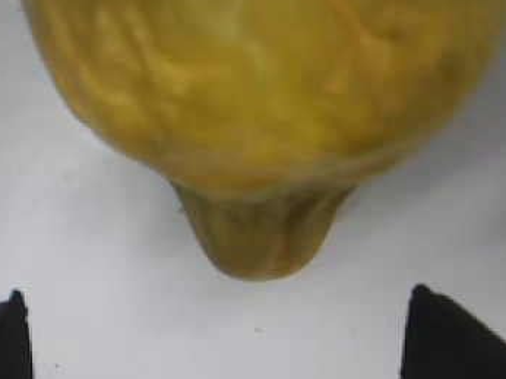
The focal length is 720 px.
Aiming the end effector at the pear located at (263, 62) requires, in the camera image, a move up.
Seen from the wrist camera, the pear located at (263, 62) is offset from the fingertips by 0.6 cm right.
